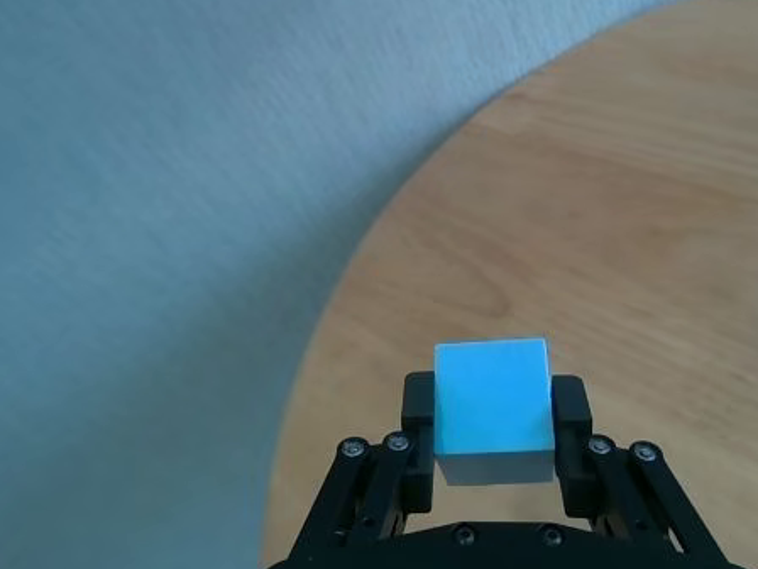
I'm about to grab the blue block. How wide is it?
Answer: Around 2.8 centimetres across.
